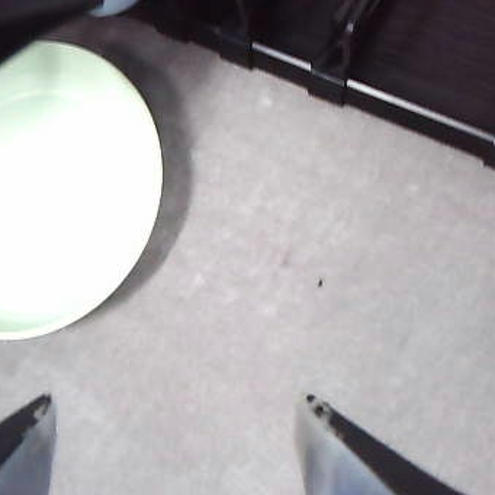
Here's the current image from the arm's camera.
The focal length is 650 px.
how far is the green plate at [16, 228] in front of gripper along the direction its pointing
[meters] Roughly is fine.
0.32
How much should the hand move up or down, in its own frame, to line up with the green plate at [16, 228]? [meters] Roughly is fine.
down: 0.05
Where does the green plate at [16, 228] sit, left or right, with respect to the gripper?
left
